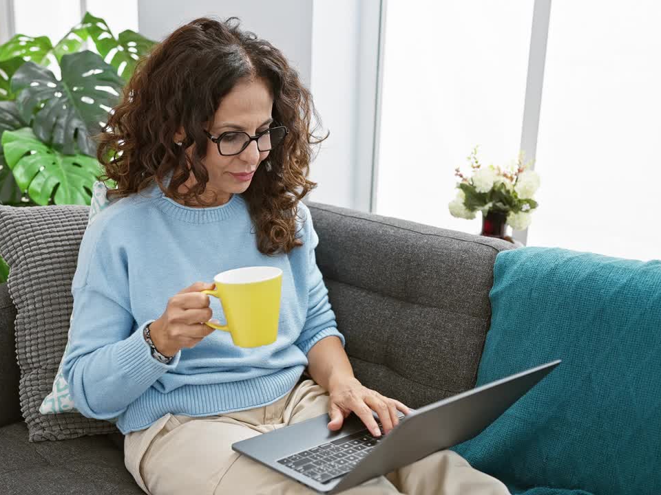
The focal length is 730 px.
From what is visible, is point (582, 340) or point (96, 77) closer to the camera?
point (582, 340)

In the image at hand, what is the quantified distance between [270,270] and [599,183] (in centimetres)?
139

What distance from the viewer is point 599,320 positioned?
135cm

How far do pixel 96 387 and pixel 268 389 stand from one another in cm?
33

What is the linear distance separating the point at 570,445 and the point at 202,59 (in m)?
0.97

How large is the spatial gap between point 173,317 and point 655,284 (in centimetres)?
85

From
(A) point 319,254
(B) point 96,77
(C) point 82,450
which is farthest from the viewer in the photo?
(B) point 96,77

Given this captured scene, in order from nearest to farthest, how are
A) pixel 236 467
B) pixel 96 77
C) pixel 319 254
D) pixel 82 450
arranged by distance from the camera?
1. pixel 236 467
2. pixel 82 450
3. pixel 319 254
4. pixel 96 77

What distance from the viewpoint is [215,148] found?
1.31 m

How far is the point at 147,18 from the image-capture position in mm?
2605

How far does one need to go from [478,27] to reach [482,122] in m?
0.30

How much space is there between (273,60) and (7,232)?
69cm

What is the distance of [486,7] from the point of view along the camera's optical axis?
90.2 inches

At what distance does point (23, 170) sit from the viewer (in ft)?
6.55

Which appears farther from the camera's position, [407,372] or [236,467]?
[407,372]

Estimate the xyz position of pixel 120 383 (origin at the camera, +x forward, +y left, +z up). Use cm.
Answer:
(120, 35, -23)

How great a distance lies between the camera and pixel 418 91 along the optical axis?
98.7 inches

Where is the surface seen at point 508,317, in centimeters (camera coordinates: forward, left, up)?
(144, -35, -14)

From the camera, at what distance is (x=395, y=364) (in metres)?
1.61

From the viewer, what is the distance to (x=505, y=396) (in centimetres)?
114

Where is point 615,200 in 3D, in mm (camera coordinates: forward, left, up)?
(2101, -805, 133)

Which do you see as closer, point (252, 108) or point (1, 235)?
point (252, 108)

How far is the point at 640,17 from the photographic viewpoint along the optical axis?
1975 millimetres
